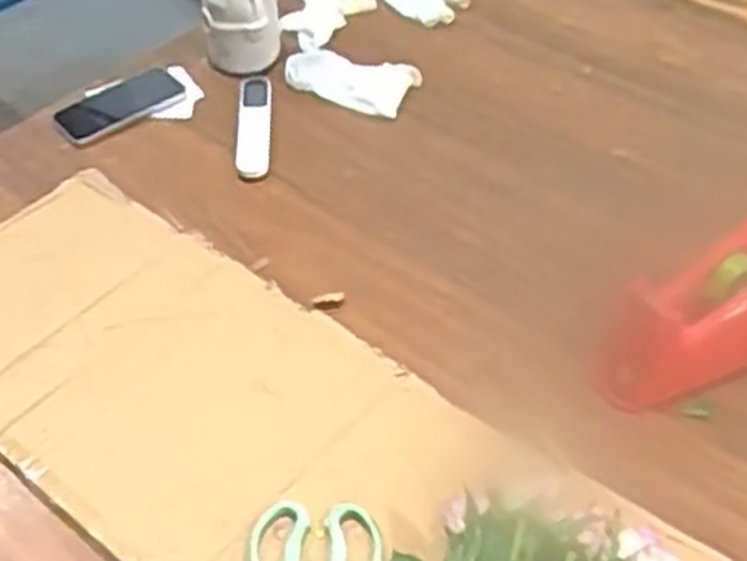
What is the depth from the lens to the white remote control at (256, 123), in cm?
115.2
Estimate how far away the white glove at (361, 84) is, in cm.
125.3
